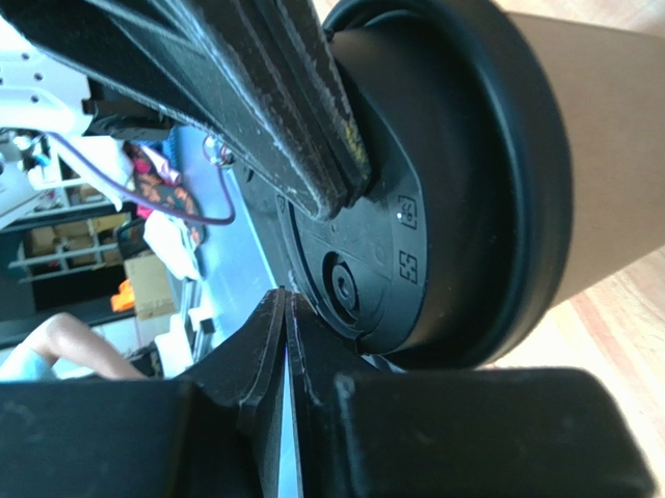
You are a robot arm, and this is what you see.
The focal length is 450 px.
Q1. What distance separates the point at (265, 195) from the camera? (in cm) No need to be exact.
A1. Close to 43 cm.

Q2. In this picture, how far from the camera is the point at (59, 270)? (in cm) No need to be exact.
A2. 420 cm from the camera.

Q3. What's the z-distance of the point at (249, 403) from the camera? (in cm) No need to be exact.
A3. The point at (249, 403) sits about 5 cm away.

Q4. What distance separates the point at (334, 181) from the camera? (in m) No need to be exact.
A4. The depth is 0.08 m.

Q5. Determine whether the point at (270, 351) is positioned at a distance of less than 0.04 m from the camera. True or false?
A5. false

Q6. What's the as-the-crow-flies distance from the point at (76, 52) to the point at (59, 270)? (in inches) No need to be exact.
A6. Somewhere around 193 in.

